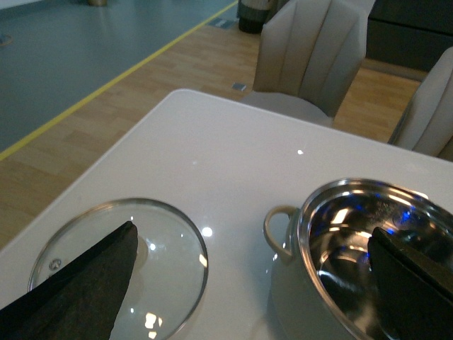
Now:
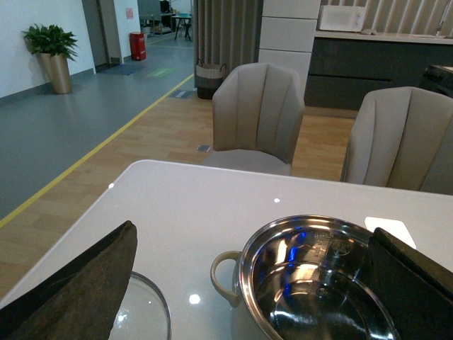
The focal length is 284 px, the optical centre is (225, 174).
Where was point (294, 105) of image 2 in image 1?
[354, 52]
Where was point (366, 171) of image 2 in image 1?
[419, 138]
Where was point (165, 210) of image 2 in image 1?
[207, 146]
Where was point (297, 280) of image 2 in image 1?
[349, 246]
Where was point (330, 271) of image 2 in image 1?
hidden
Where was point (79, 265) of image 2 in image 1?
on the gripper
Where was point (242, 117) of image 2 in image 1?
[291, 57]
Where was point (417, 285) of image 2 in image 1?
on the gripper
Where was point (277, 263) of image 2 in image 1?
[332, 222]
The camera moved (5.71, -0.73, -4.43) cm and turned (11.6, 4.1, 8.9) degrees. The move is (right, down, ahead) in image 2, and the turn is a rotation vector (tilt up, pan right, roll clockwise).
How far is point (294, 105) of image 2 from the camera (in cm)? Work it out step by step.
Same point in image 1: (354, 52)
Lens distortion: small
Without the rotation = (354, 52) rotated by (-11.6, -4.1, -8.9) degrees = (309, 103)
Disparity in x = 309 − 294 = 15 px
Pixels from centre = 309 − 225 = 84 px
Depth = (focal length × move right − pixels from centre × move ahead) / disparity = (284 × 5.71 − 84 × (-4.43)) / 15 = (1621.64 − (-372.12)) / 15 = 1993.76 / 15 = 132.9 cm
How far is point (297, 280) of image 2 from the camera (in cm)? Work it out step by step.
Same point in image 1: (349, 246)
Lens distortion: small
Without the rotation = (349, 246) rotated by (-11.6, -4.1, -8.9) degrees = (347, 288)
Disparity in x = 347 − 297 = 50 px
Pixels from centre = 347 − 225 = 122 px
Depth = (focal length × move right − pixels from centre × move ahead) / disparity = (284 × 5.71 − 122 × (-4.43)) / 50 = (1621.64 − (-540.46)) / 50 = 2162.1 / 50 = 43.2 cm
